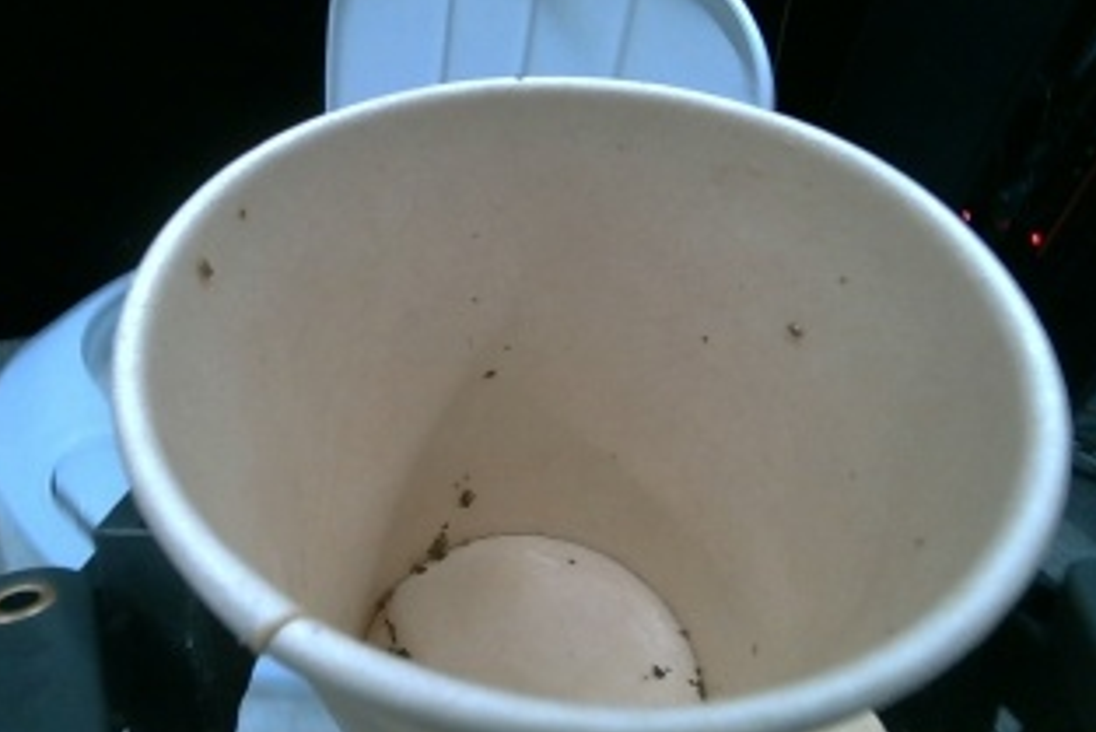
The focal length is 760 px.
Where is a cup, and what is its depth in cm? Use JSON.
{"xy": [558, 327], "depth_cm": 12.8}
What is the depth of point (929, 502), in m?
0.073
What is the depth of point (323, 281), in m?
0.095
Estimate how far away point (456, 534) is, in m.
0.160
